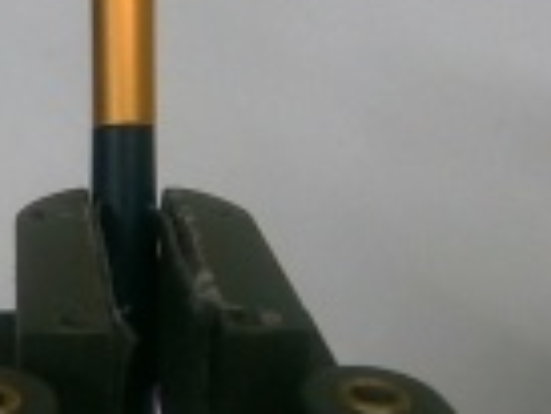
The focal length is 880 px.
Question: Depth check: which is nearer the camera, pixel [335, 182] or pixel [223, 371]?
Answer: pixel [223, 371]

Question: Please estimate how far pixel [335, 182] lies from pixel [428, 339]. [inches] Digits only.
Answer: 1.7

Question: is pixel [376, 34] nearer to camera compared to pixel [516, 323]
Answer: No.

